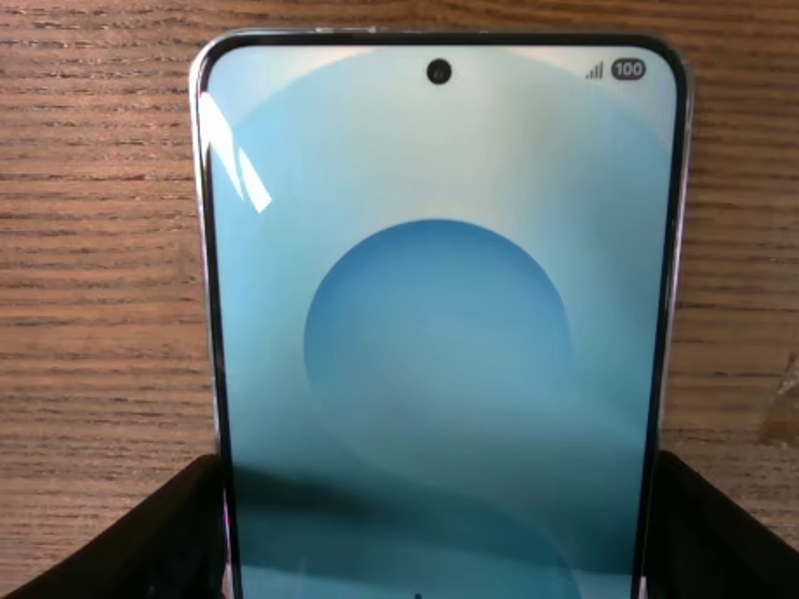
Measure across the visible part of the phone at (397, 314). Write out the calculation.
Real span ≈ 7.1 cm
Edges: (209, 314), (671, 314)
Span in the image = 671 - 209 = 462 px
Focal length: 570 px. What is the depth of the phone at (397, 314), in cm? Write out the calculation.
Depth = focal length × real span / span in the image = 570 × 7.1 / 462 = 8.8 cm
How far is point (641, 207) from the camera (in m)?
0.083
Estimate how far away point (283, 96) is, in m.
0.080
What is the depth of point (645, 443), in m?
0.091
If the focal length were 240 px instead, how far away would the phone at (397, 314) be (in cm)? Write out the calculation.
Depth = focal length × real span / span in the image = 240 × 7.1 / 462 = 3.7 cm
